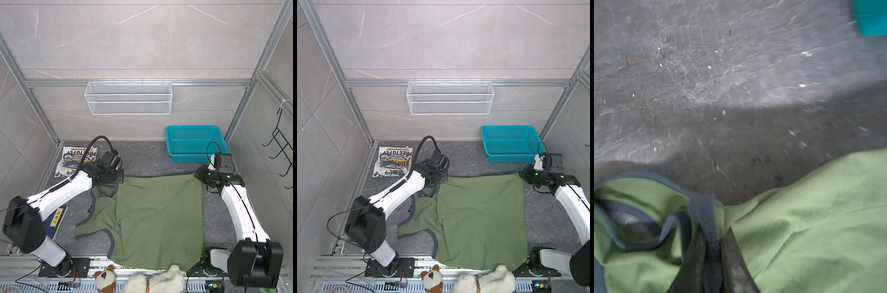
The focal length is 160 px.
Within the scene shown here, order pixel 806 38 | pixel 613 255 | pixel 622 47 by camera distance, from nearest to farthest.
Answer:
pixel 613 255
pixel 622 47
pixel 806 38

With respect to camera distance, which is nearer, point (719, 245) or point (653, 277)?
point (719, 245)

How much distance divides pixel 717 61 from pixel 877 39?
0.303 meters

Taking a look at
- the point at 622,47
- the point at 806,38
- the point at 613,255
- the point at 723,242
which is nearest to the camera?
the point at 723,242

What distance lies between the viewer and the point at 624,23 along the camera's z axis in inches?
8.60

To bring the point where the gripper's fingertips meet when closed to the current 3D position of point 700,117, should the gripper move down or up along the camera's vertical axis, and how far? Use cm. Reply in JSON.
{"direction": "up", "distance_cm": 8.9}

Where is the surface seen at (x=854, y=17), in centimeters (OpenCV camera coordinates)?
(20.3, -22.0, 33.1)

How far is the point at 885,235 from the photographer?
237 millimetres

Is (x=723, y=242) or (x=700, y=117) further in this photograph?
(x=700, y=117)

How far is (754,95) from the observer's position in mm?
266

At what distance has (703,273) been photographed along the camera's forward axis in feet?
0.235

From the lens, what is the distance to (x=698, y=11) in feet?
0.828

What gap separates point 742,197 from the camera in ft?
0.813

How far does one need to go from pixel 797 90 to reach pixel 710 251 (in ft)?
0.884

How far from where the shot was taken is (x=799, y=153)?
279mm

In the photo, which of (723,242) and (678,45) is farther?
(678,45)

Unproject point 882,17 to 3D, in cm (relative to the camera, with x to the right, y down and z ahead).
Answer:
(21.0, -18.2, 28.0)

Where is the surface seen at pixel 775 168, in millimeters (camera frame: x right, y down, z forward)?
(51, 31, 266)

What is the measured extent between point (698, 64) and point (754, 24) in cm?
11.6

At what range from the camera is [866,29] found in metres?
0.308

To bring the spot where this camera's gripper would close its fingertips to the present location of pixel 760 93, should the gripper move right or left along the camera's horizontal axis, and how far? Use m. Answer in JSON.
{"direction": "right", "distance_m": 0.047}

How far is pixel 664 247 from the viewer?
0.182m

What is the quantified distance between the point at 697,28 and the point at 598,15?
15.0cm

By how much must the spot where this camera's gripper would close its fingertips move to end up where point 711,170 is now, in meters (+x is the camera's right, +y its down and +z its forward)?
(-0.027, -0.015, 0.144)

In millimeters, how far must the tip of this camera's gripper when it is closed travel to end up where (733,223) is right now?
90

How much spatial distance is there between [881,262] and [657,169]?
0.980ft

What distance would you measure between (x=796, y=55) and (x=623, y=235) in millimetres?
361
